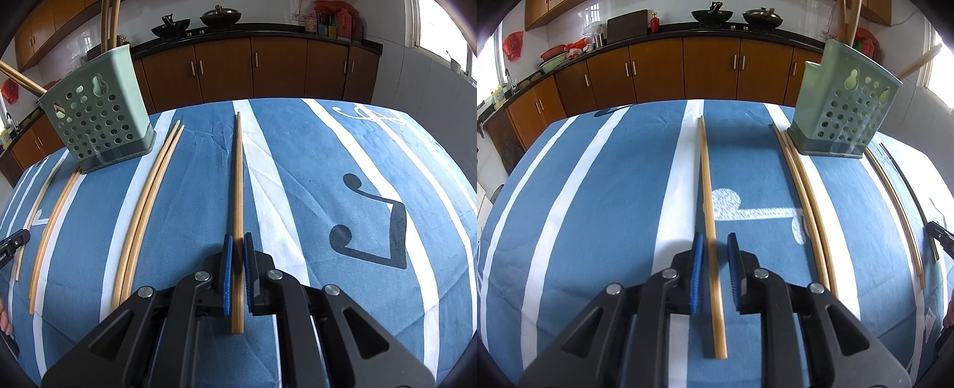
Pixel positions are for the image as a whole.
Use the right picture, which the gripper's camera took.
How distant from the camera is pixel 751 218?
0.142m

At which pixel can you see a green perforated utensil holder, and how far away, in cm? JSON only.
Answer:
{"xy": [846, 111], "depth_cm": 14.9}

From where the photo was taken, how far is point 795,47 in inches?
33.71

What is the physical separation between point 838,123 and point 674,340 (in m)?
0.253

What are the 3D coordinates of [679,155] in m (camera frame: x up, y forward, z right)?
(0.041, 0.187, -0.036)

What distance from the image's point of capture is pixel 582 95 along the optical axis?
3.392 ft

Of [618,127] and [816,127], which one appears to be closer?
[816,127]

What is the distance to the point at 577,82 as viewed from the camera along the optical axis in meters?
0.936

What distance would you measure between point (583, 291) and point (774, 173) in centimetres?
19.8

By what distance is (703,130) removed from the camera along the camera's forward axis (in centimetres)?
21.6

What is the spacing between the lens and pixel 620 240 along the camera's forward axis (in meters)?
0.125

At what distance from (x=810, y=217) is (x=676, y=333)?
0.133 m

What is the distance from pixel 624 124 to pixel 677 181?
15.0cm

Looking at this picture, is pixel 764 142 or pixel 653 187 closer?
pixel 653 187

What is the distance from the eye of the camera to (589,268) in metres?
0.107

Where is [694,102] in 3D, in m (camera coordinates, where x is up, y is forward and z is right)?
(0.150, 0.273, -0.033)

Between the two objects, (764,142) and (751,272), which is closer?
(751,272)

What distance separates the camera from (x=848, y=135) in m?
0.178
